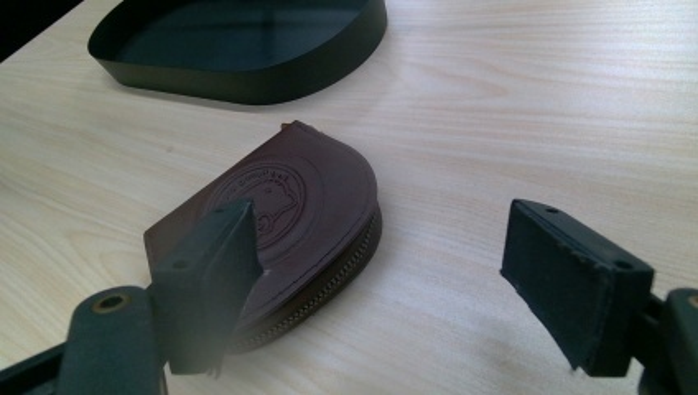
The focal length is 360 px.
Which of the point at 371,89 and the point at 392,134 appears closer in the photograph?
the point at 392,134

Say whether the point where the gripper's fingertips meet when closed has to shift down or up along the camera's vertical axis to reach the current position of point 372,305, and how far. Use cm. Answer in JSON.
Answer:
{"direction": "down", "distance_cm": 3.9}

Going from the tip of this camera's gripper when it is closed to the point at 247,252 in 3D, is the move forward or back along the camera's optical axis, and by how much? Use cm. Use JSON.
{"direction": "back", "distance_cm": 2.0}

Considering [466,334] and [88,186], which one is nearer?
[466,334]

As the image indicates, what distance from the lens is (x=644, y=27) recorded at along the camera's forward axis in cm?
19.9

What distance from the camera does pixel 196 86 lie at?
0.266 metres

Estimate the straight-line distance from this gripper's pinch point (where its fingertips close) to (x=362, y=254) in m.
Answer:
0.047

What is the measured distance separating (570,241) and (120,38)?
0.443 meters

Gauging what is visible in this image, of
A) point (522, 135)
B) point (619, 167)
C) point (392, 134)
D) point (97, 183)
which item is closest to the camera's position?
point (619, 167)

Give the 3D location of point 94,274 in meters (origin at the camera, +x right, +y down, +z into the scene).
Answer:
(-0.146, 0.044, 0.204)

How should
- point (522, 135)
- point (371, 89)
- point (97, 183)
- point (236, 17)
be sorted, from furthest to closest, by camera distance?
1. point (236, 17)
2. point (97, 183)
3. point (371, 89)
4. point (522, 135)

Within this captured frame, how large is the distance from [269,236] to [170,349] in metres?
0.085

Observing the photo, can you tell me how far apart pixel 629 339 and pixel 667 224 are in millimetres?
105

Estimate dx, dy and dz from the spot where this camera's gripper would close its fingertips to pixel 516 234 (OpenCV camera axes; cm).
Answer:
(3.4, 0.3, -2.2)

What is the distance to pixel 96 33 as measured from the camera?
0.344m

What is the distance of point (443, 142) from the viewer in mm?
191

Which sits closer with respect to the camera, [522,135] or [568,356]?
[568,356]

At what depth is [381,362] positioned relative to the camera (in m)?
0.139

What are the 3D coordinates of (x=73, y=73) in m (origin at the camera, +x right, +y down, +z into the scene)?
(-0.291, -0.131, 0.376)

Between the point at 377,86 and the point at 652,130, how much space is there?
0.474ft

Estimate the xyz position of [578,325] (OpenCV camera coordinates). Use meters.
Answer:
(0.045, 0.025, 0.070)

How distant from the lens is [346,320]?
0.151 metres

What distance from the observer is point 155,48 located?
1.155 feet

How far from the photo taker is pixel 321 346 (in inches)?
5.83

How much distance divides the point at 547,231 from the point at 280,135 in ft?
0.471

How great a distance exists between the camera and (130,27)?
1.235ft

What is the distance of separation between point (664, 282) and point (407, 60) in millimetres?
180
